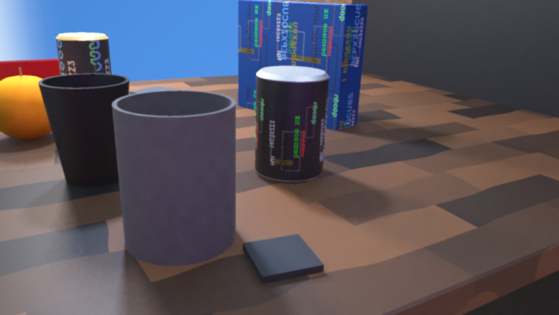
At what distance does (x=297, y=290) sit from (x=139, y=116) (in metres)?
0.15

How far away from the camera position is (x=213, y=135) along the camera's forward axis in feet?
0.99

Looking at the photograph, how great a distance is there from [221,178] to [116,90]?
169 millimetres

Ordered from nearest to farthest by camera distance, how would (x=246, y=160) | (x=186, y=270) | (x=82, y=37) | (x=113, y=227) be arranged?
1. (x=186, y=270)
2. (x=113, y=227)
3. (x=246, y=160)
4. (x=82, y=37)

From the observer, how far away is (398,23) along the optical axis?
1060 millimetres

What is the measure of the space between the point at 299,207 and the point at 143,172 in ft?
0.53

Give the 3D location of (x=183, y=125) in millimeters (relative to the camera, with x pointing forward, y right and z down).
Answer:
(287, -61, -20)

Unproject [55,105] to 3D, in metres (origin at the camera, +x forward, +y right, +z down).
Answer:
(0.405, -0.200, -0.047)

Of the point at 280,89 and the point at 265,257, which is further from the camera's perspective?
the point at 280,89

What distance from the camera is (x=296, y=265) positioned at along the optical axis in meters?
0.31

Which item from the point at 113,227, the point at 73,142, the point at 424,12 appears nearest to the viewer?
the point at 113,227

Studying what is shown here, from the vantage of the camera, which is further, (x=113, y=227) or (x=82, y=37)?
(x=82, y=37)

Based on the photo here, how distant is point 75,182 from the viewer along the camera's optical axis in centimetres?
43.9

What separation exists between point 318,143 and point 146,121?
0.705 ft

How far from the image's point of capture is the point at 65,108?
404mm

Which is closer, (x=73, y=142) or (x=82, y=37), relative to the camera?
(x=73, y=142)

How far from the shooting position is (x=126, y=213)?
0.32 metres

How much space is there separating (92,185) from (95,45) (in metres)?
0.25

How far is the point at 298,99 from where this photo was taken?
1.418 feet

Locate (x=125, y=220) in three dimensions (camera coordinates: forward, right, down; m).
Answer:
(0.326, -0.111, 0.045)

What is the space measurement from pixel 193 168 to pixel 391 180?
0.26m

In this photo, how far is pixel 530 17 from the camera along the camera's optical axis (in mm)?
793

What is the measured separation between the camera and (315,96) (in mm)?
439
